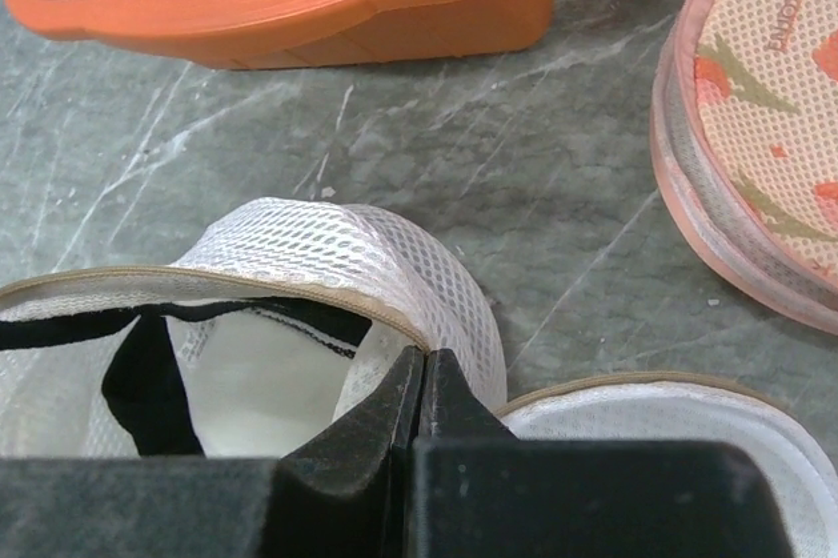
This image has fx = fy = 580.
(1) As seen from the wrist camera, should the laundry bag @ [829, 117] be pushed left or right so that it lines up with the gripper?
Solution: left
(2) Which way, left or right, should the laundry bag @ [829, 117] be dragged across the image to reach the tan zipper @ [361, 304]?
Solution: left
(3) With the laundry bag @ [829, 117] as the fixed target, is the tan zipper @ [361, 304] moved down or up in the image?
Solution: up
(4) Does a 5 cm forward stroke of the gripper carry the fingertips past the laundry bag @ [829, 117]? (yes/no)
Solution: No.
